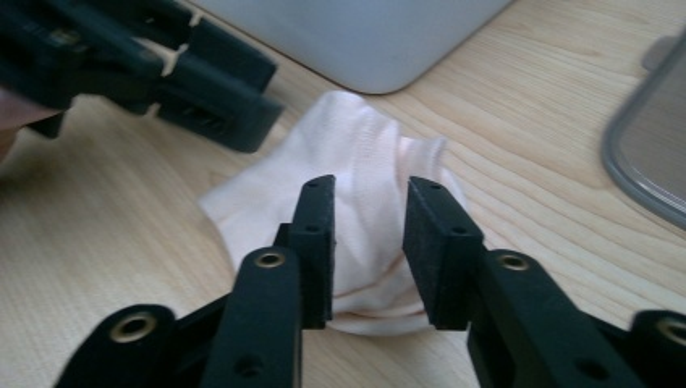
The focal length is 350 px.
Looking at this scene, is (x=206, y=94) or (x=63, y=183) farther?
(x=63, y=183)

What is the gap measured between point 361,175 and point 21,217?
0.540 ft

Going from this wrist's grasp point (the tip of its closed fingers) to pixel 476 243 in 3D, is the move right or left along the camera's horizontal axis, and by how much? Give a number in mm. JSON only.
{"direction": "right", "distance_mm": 19}

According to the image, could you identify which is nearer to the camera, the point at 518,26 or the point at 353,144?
the point at 353,144

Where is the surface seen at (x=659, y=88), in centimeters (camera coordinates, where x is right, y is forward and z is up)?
(18.0, 19.8, 6.0)

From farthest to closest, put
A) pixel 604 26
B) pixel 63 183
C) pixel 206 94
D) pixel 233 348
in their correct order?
pixel 604 26
pixel 63 183
pixel 206 94
pixel 233 348

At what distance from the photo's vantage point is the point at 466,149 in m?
0.179

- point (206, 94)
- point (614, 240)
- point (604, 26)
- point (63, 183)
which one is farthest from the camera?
point (604, 26)

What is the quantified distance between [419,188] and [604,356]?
0.173 ft

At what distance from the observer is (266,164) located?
136 mm

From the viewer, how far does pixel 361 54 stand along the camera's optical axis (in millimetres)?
179

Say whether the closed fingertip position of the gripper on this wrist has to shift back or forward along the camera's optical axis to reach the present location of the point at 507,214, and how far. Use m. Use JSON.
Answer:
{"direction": "forward", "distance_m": 0.044}

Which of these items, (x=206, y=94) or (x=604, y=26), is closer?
(x=206, y=94)

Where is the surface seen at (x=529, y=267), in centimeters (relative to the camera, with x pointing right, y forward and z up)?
(3.6, 6.8, -1.4)

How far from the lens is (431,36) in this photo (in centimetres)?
18.8

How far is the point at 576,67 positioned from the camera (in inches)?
8.45

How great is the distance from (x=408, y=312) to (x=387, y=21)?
128mm

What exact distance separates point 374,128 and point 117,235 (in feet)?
0.405

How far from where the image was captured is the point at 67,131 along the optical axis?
196mm

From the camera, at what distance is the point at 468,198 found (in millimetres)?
162

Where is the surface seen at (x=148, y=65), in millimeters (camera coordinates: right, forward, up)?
(-59, 106, 39)

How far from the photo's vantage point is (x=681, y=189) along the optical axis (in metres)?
0.158

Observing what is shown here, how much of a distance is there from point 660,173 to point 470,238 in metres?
0.154

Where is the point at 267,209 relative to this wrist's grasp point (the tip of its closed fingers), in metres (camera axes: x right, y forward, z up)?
(-0.035, 0.010, 0.001)

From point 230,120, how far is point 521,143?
0.143m

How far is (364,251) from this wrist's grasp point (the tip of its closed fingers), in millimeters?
15

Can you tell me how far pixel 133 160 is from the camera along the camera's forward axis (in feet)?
0.596
